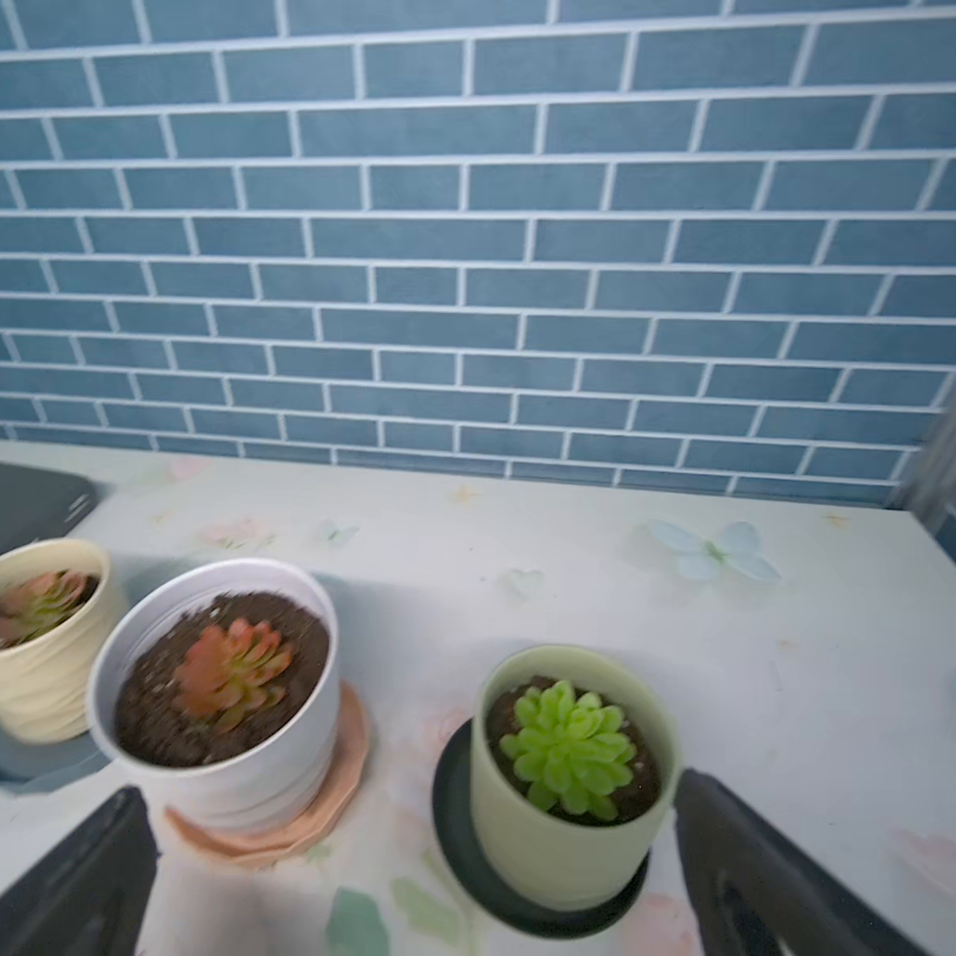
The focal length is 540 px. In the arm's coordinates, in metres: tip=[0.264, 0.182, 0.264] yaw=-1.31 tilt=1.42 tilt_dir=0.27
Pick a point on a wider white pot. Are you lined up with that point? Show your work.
Wider white pot: at (246, 794)
Spot straight below the gripper: below the picture
Error right in the picture: about -0.088 m
Error up in the picture: about 0.091 m
Picture right, in the arm's axes = (cos(yaw), sin(yaw)) = (cos(-1.31), sin(-1.31)) = (0.258, -0.966)
Picture up, in the arm's axes = (-sin(yaw), cos(yaw)) = (0.966, 0.258)
Move = error right * picture right + error up * picture up = -0.088 * (0.258, -0.966) + 0.091 * (0.966, 0.258) = (0.065, 0.108) m
New position = tip + move = (0.264, 0.182) + (0.065, 0.108) = (0.329, 0.290) m
Length of the move = sqrt(0.065^2 + 0.108^2) = 0.126 m
Lined up (within 0.02 m)? 0.126 >= 0.02, so no
